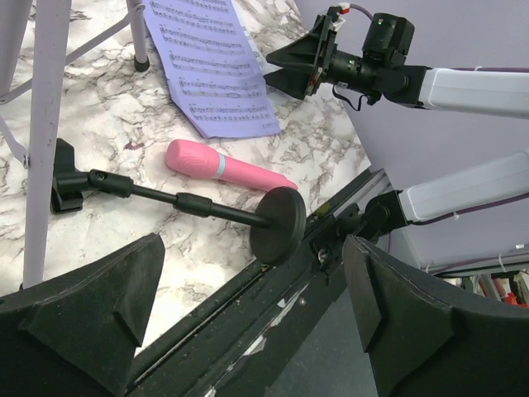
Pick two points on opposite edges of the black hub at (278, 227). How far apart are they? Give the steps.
Actual span ≈ 10.3 cm
Opposite edges: (269, 264), (288, 188)
Span in the image = sqrt((288 - 269)^2 + (264 - 188)^2) = 78 px
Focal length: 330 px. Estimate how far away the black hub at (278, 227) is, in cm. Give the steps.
Depth = focal length * actual span / span in the image = 330 * 10.3 / 78 = 43.6 cm
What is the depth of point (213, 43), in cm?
54.3
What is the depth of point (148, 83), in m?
0.431
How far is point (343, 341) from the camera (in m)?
0.558
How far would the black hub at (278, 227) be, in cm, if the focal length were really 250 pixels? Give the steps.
Depth = focal length * actual span / span in the image = 250 * 10.3 / 78 = 33.0 cm
